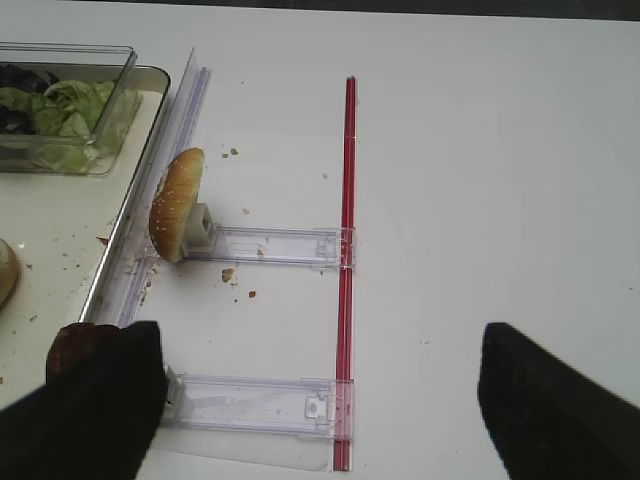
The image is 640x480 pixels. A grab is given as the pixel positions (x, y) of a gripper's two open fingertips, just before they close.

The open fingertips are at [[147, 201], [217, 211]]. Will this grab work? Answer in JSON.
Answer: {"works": true}

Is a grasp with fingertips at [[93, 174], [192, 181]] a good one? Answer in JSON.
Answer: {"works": false, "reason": "finger_hits_object"}

